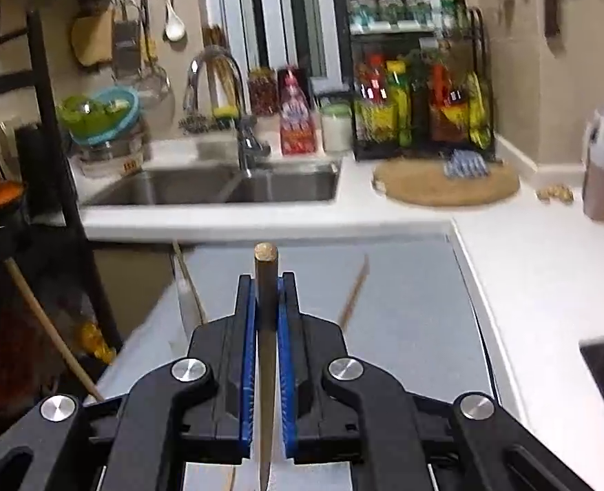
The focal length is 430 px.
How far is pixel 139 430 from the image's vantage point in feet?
0.213

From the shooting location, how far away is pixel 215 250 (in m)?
0.836

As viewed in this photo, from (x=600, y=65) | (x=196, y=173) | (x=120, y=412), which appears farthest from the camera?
(x=196, y=173)

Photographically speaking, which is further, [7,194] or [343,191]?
[343,191]

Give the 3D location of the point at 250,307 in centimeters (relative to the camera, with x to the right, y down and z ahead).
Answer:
(-1.3, 1.6, 11.0)

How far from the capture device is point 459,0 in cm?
97.5

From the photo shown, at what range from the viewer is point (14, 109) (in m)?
1.007

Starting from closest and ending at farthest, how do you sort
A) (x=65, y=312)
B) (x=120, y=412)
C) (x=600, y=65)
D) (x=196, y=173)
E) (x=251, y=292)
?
1. (x=120, y=412)
2. (x=251, y=292)
3. (x=600, y=65)
4. (x=65, y=312)
5. (x=196, y=173)

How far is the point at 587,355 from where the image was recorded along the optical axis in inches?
15.03

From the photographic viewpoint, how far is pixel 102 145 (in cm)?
119.4

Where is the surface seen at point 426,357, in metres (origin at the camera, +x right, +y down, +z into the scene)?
(0.158, 0.145, 0.509)

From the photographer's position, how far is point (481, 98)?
3.354ft

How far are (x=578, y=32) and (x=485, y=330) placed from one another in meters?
0.644

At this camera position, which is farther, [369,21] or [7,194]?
[369,21]

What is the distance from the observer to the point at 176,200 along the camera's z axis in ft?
3.674

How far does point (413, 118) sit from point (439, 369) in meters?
0.831

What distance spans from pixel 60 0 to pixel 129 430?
158.0 centimetres

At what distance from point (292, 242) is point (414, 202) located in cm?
25.7

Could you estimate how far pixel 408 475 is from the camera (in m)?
0.059

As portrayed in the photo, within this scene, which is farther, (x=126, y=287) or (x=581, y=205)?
(x=126, y=287)

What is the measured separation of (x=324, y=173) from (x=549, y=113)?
62.8 centimetres

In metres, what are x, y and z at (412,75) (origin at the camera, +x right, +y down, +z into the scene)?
(0.323, -0.471, 1.101)

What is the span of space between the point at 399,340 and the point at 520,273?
20.6 centimetres
